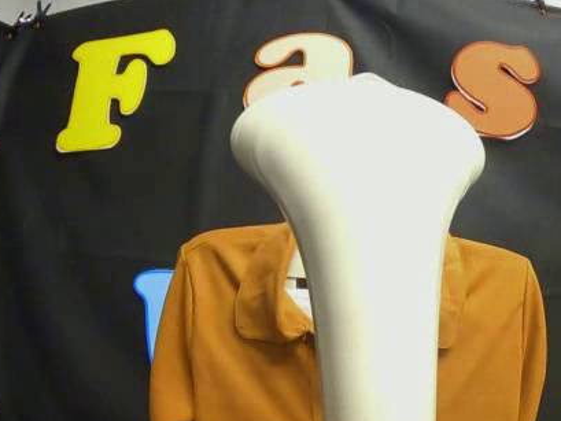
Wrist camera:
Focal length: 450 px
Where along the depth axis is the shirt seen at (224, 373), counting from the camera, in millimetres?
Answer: Approximately 432 millimetres.
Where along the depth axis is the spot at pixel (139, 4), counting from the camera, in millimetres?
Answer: Approximately 971 millimetres.
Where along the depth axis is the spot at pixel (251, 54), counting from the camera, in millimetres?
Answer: Approximately 908 millimetres.
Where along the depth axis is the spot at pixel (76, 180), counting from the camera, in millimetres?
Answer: Approximately 921 millimetres.
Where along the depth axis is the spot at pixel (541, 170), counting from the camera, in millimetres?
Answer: Approximately 790 millimetres.
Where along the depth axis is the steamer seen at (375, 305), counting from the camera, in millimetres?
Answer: Approximately 110 millimetres.
